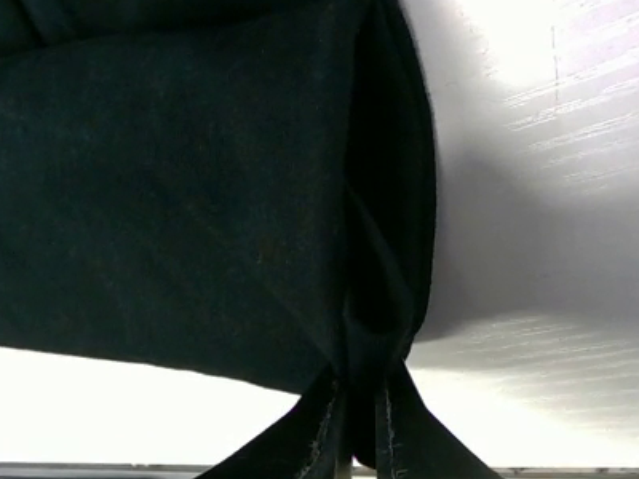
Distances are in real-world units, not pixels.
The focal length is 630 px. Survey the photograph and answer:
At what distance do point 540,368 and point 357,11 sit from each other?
3.66 inches

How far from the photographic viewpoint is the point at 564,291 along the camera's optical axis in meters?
0.136

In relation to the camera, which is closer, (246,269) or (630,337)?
(630,337)

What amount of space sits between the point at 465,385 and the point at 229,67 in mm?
100

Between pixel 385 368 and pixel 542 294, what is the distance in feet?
0.133

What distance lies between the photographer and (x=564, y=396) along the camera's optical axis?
15.1cm

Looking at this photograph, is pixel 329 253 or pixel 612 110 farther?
pixel 329 253

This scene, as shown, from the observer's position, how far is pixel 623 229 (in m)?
0.121

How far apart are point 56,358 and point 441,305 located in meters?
0.212

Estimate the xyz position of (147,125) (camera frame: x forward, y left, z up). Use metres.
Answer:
(0.158, 0.041, 0.027)

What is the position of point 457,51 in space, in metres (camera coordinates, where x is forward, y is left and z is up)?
(0.122, -0.027, 0.036)

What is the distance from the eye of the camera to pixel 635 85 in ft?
0.352

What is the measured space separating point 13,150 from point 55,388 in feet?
0.553

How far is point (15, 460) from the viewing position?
425mm

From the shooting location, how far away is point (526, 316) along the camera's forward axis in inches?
5.72

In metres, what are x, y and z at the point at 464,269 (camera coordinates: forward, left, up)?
(0.148, -0.035, -0.007)

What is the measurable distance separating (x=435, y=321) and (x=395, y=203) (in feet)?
0.129

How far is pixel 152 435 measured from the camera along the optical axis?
0.957 feet

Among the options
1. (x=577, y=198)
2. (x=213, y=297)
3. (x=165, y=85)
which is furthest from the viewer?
(x=213, y=297)

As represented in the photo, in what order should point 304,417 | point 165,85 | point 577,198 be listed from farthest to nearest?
point 165,85 > point 577,198 > point 304,417

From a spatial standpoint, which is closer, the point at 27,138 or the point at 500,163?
the point at 500,163

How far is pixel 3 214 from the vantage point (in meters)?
0.216

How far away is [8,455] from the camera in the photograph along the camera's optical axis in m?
0.425
